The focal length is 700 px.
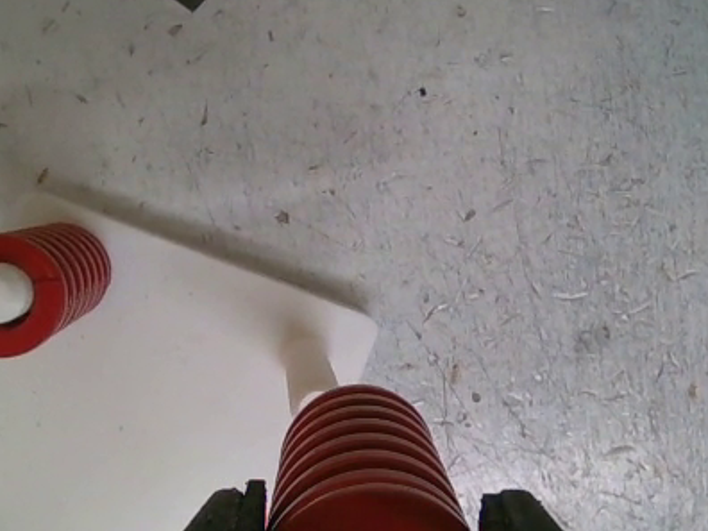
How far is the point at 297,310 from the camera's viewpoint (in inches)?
9.17

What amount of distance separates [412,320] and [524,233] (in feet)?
0.17

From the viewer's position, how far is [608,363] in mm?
255

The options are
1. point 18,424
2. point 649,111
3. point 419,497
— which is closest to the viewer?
point 419,497

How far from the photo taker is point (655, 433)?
26.0 centimetres

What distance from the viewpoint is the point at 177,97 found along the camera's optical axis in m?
0.23

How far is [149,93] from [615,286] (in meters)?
0.18

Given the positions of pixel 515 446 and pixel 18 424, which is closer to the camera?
pixel 18 424

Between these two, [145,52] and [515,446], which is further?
[515,446]

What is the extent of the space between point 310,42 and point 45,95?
8.7 centimetres

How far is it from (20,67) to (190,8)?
0.204ft

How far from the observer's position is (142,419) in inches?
9.03

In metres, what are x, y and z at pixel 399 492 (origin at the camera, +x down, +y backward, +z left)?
(0.028, -0.085, -0.006)

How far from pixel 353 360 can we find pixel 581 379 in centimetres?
8.7

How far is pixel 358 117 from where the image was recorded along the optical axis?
239 millimetres

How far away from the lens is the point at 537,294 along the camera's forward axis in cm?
25.0

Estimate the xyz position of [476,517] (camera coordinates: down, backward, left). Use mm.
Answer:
(94, -255, -46)

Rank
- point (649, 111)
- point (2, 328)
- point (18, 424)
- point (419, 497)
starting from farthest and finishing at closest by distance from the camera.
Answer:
point (649, 111)
point (18, 424)
point (2, 328)
point (419, 497)

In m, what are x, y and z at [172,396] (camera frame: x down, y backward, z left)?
(0.043, -0.230, 0.059)

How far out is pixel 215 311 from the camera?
22.8 centimetres

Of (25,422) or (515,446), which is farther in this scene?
(515,446)

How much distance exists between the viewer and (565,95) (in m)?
0.25

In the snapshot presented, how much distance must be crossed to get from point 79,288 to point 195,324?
50 mm
